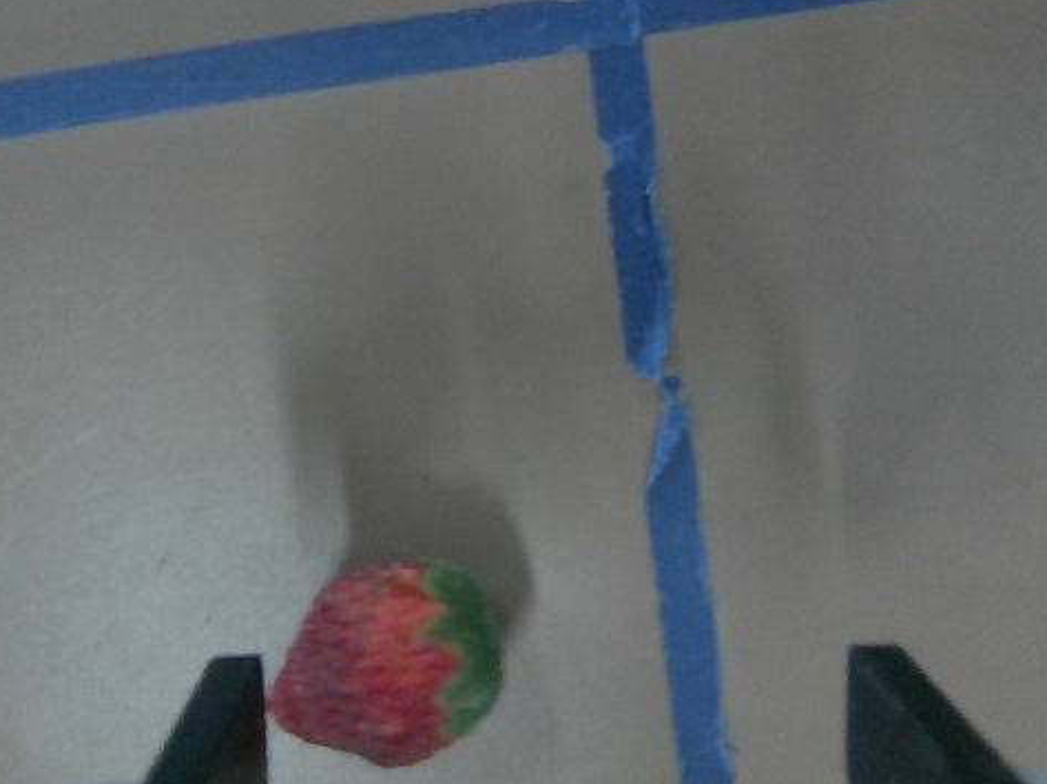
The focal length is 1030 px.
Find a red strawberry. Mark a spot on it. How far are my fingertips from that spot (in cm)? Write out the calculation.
Where the fingertips would meet: at (550, 681), depth ≈ 16.0 cm
Red strawberry: at (392, 672), depth ≈ 15.9 cm
Forward = object depth - fingertip depth = 15.9 - 16.0 = -0.1 cm
Right of the fingertips ≈ -2.4 cm
Down from the fingertips ≈ -0.2 cm
Distance = √(forward² + right² + down²) = √((-0.1)² + (-2.4)² + (-0.2)²) = 2.4 cm
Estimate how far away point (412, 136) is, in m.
0.18
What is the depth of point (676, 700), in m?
0.19
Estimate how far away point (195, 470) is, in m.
0.18
